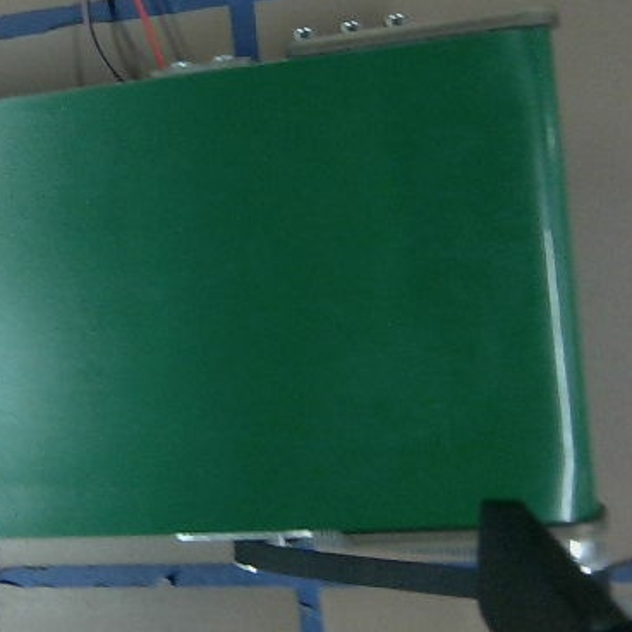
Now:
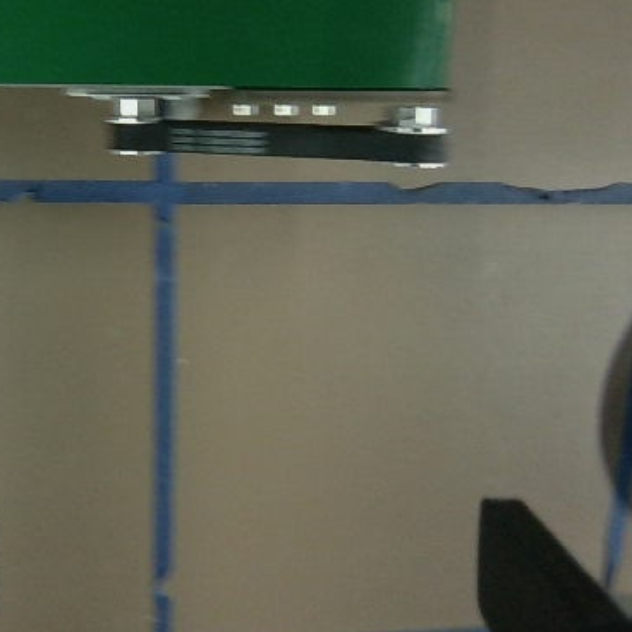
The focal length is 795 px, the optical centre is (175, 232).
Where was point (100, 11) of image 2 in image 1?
[193, 463]
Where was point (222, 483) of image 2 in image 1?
out of view
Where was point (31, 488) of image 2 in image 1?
out of view
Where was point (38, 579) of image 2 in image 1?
out of view
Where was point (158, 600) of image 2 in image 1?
out of view
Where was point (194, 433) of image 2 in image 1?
out of view
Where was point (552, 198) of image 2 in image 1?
out of view
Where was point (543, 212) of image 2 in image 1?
out of view
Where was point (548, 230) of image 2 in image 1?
out of view
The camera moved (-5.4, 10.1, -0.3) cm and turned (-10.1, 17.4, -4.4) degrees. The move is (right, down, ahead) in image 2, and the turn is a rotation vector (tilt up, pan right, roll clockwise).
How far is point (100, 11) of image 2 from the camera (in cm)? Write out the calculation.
Same point in image 1: (193, 463)
Lens distortion: small
Without the rotation = (193, 463) rotated by (10.1, -17.4, 4.4) degrees = (-64, 314)
Parallax in y = 314 - 11 = 303 px
Pixels from centre = 314 - 232 = 82 px
Depth = (focal length * move down - pixels from centre * move ahead) / parallax = (795 * 10.1 - 82 * (-0.3)) / 303 = (8029.5 - (-24.6)) / 303 = 8054.1 / 303 = 26.6 cm
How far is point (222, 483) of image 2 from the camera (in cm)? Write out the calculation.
Same point in image 1: out of view, so can't triangulate
Depth ≈ 39.2 cm
